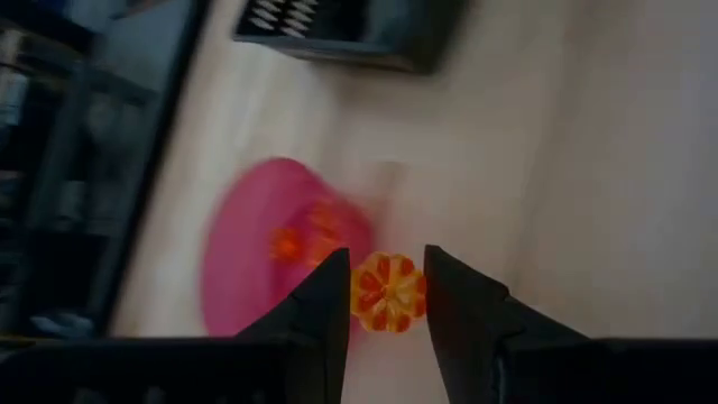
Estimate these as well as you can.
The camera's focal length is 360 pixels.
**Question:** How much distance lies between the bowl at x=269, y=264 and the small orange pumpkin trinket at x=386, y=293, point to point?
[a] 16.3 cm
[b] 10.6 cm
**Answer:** [a] 16.3 cm

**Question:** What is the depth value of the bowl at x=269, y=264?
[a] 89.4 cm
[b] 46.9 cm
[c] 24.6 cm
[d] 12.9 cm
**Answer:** [c] 24.6 cm

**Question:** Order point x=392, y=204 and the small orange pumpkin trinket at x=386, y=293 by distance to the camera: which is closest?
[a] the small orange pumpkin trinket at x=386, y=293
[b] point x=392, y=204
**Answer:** [a] the small orange pumpkin trinket at x=386, y=293

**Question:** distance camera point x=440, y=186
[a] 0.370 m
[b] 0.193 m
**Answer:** [b] 0.193 m

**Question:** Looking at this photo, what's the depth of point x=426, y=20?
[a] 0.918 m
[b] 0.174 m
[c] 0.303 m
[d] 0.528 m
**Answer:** [b] 0.174 m

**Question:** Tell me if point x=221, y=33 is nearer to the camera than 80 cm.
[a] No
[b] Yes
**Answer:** [b] Yes

